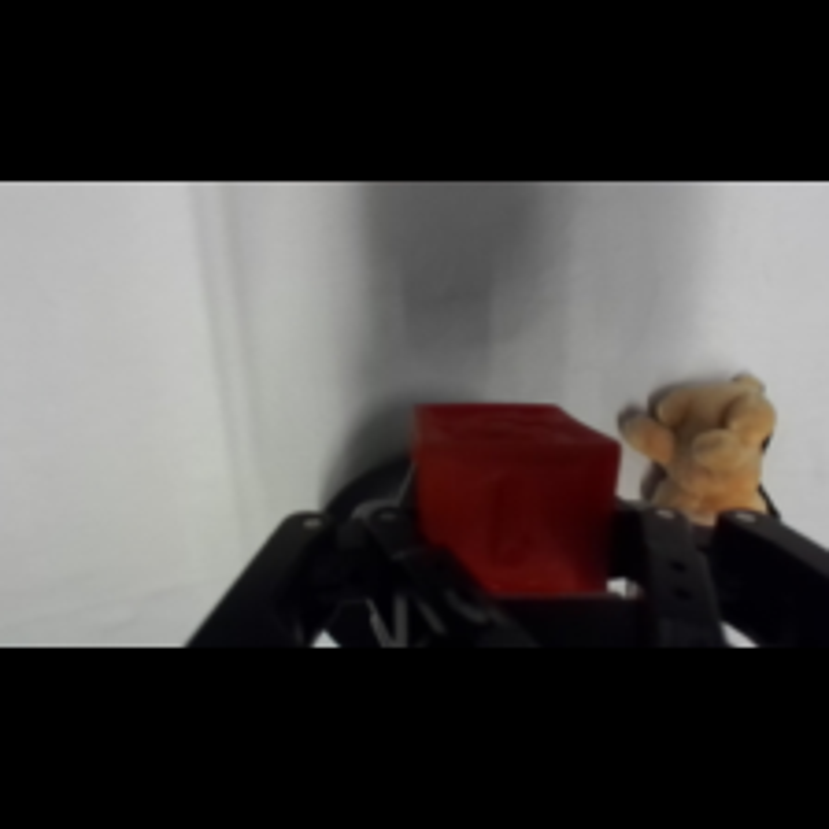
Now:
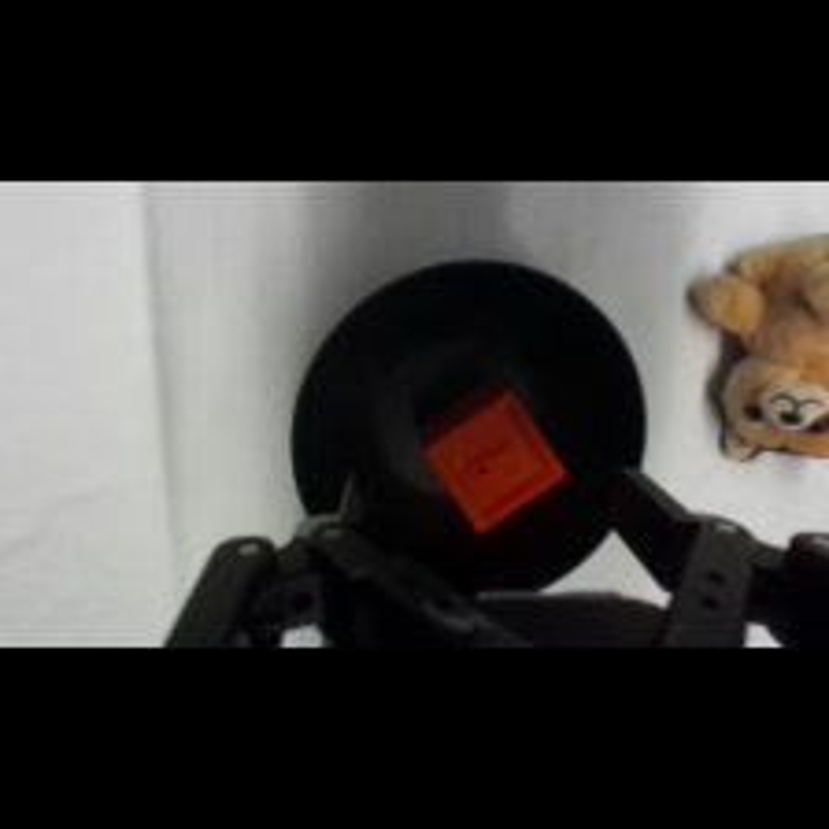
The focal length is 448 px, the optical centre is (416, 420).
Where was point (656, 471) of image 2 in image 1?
hidden
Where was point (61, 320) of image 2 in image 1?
[144, 477]
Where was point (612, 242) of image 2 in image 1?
[553, 390]
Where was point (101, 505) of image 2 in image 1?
[182, 599]
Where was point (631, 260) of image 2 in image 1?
[569, 403]
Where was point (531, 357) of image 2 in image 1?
hidden
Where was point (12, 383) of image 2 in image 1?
[115, 521]
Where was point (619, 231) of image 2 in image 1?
[558, 382]
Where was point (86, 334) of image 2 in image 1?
[162, 486]
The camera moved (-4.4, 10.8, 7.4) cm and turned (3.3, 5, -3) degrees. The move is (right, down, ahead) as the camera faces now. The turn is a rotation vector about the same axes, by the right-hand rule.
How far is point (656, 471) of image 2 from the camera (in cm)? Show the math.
In image 1: hidden, so can't triangulate
Depth by eye ≈ 29.6 cm
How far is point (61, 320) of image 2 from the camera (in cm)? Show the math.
In image 1: (144, 477)
Lens distortion: small
Corrected for the turn = (144, 477) rotated by (-3.3, -5, 3) degrees = (81, 491)
Shift in y = 491 − 320 = 171 px
Pixels from centre = 491 − 420 = 71 px
Depth = (focal length × move down − pixels from centre × move ahead) ÷ shift = (448 × 10.8 − 71 × 7.4) ÷ 171 = (4838.4 − 525.4) ÷ 171 = 4313 ÷ 171 = 25.2 cm
